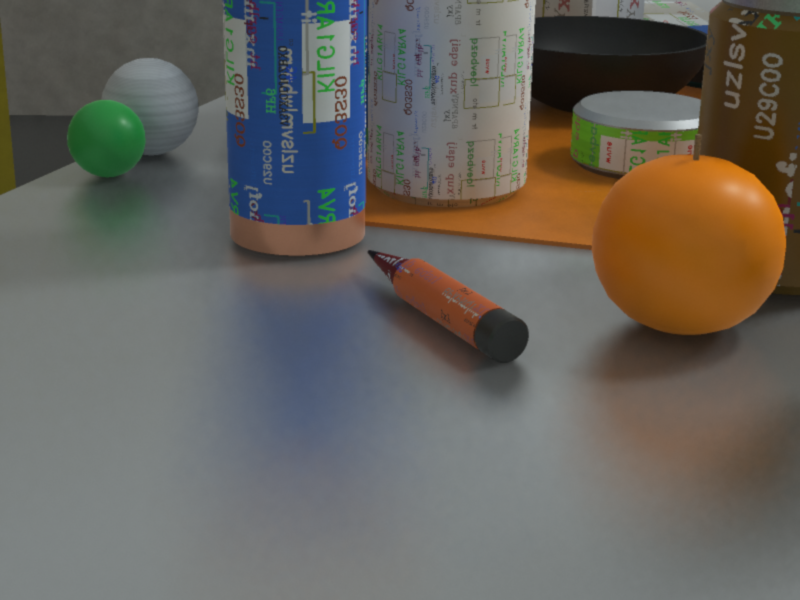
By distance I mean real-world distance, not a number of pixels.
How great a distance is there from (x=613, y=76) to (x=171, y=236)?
0.34 m

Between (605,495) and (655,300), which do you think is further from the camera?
(655,300)

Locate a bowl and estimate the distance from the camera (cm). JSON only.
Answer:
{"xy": [610, 71], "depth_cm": 84.8}

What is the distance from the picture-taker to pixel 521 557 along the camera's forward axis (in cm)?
38.8

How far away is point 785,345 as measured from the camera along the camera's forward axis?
1.769 ft

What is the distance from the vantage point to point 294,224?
0.62 meters

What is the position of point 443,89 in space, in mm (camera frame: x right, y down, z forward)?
(22, -106, 671)

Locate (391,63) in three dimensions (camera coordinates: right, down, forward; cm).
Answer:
(-0.4, -12.0, 67.9)

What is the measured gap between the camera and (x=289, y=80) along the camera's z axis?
1.950 feet

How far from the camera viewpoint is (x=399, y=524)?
0.41 m

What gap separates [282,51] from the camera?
590 mm

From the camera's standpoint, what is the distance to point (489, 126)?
0.68m

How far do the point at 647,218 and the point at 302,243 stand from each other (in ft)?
0.58

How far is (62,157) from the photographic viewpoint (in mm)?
3630

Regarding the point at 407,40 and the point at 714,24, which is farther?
the point at 407,40

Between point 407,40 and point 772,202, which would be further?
point 407,40

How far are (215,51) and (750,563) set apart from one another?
3777 millimetres

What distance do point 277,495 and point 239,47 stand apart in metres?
0.25
